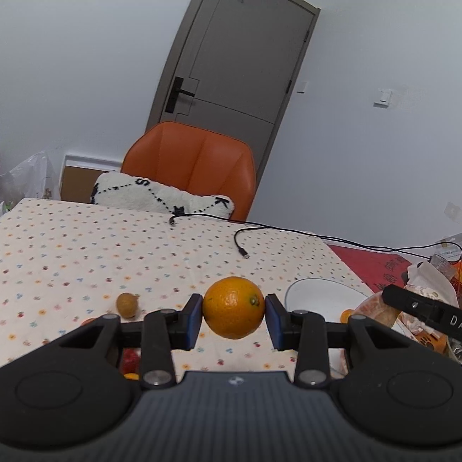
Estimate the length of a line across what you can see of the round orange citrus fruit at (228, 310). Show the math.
Physical size ≈ 3.6 cm
Endpoints: (206, 324), (260, 291)
Apparent size = √((260 − 206)² + (324 − 291)²) = 63 px
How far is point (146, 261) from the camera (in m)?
0.365
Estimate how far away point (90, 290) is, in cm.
27.1
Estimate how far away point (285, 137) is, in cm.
169.0
